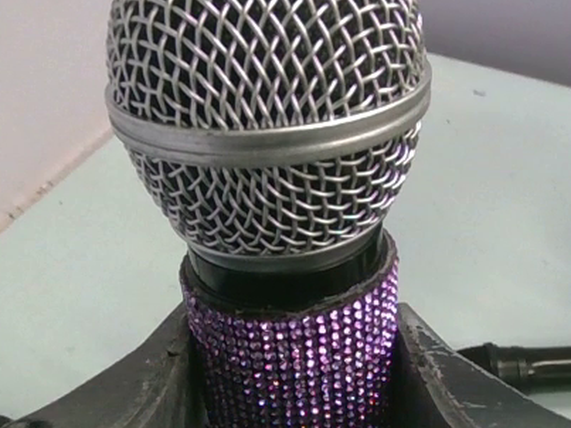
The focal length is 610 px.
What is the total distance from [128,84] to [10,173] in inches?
28.07

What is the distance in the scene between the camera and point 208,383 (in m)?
0.115

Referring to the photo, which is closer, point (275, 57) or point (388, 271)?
point (275, 57)

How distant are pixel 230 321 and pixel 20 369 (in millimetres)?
551

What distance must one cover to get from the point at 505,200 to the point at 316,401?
573mm

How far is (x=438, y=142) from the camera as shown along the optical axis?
0.710 meters

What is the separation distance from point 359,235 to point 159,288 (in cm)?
54.9

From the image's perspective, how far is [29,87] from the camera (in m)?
0.720

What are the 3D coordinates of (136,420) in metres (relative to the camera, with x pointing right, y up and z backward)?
(-0.019, -0.027, -0.079)

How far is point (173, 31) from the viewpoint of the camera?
0.081 meters

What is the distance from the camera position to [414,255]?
60.3cm

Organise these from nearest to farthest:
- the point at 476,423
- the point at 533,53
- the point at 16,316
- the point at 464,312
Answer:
the point at 476,423
the point at 464,312
the point at 16,316
the point at 533,53

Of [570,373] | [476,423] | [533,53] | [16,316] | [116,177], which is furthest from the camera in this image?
[533,53]

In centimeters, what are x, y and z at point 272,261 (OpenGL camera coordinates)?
(-0.2, -0.8, -9.7)

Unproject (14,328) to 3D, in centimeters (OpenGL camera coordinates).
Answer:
(-27.1, -11.5, -61.6)

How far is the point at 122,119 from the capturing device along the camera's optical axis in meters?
0.090

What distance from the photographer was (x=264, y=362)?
0.105 m

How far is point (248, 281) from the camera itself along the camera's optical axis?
0.102 m

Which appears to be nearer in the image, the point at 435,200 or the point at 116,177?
the point at 435,200

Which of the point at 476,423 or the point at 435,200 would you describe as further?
the point at 435,200

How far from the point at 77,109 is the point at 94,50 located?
77 millimetres

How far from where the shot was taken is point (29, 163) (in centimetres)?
75.1

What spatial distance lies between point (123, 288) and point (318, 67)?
584mm
